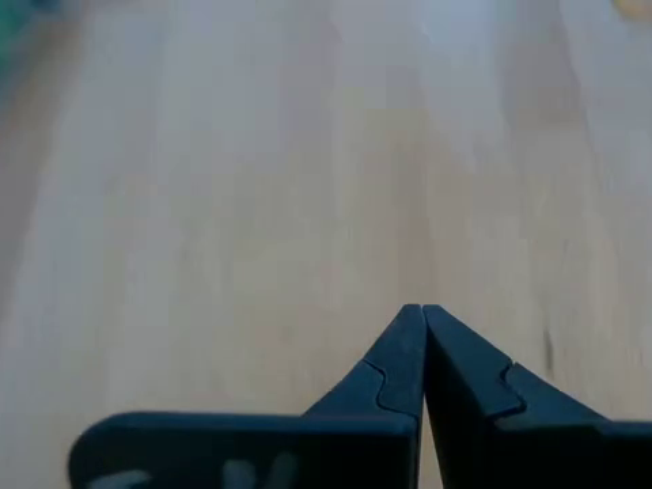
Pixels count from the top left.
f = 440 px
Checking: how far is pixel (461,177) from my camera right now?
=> Close to 21.8 cm.
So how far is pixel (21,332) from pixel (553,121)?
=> Straight line: 27.4 cm.
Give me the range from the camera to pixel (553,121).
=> Close to 22.9 cm.
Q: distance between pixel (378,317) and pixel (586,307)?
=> It's about 9.7 cm.
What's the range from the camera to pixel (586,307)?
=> 19.3 cm.
